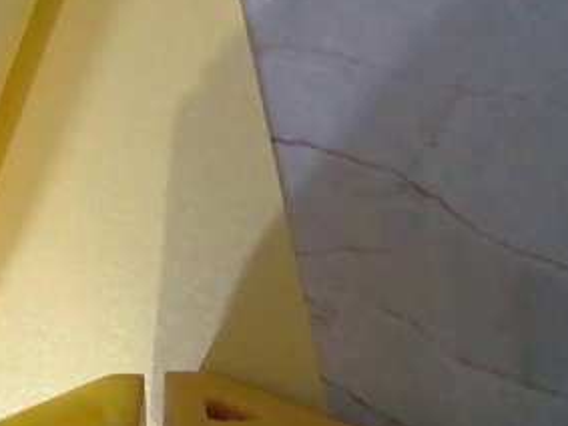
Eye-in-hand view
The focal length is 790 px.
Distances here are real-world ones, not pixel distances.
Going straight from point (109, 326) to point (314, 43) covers 4.6 centimeters.
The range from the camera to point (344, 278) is 7.7 centimeters.
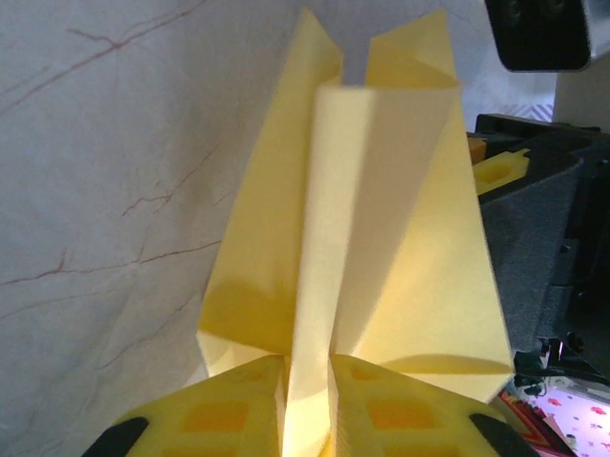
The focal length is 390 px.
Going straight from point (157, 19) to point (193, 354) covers 7.4 centimeters.
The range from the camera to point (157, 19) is 7.3 centimeters.
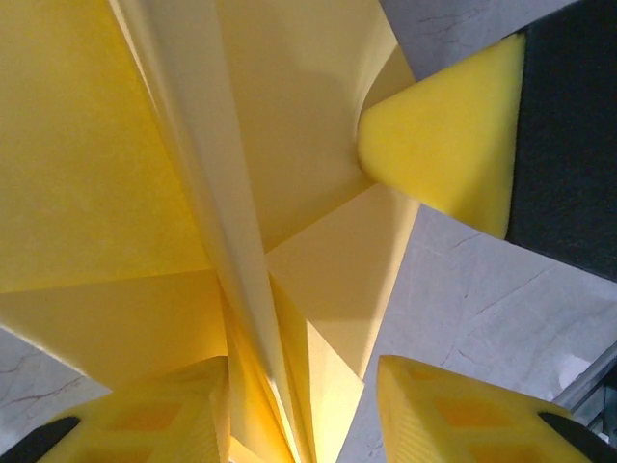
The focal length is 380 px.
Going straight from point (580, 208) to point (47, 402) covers 11.8 centimeters.
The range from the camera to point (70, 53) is 7.6 centimeters.
